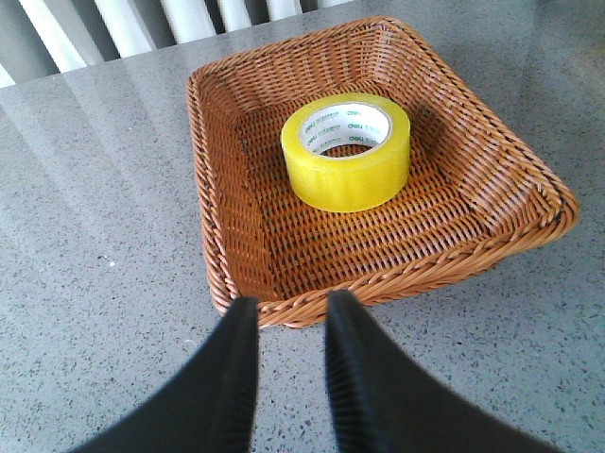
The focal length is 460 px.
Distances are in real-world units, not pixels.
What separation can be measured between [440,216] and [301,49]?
24.8 cm

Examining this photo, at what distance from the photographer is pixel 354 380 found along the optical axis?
78mm

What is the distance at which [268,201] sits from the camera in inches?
16.32

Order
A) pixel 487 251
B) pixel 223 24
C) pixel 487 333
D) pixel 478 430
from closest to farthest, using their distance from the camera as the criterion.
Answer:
pixel 478 430, pixel 487 251, pixel 487 333, pixel 223 24

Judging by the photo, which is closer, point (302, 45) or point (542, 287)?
point (542, 287)

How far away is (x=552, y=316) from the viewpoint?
0.312 metres

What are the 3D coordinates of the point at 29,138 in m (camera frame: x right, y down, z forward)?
(-0.336, -0.083, 0.576)

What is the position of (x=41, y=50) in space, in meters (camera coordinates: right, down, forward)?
(-0.386, -0.229, 0.690)

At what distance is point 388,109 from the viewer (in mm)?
402

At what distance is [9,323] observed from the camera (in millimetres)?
383

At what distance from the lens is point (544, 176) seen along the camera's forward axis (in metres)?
0.310

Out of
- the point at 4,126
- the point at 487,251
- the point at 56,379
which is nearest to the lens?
the point at 487,251

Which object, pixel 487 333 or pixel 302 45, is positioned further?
pixel 302 45

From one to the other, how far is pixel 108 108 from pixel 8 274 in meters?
0.256

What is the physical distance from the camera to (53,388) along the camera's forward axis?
1.100ft

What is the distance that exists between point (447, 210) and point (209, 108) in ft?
0.842

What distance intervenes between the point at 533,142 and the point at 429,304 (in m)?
0.200

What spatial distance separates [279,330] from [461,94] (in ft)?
0.796

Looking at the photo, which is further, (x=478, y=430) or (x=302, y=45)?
(x=302, y=45)

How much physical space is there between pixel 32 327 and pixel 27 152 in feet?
0.870

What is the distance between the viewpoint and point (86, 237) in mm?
438

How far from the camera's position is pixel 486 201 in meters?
0.358

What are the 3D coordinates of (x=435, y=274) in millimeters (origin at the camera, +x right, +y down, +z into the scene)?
(78, 40, 273)
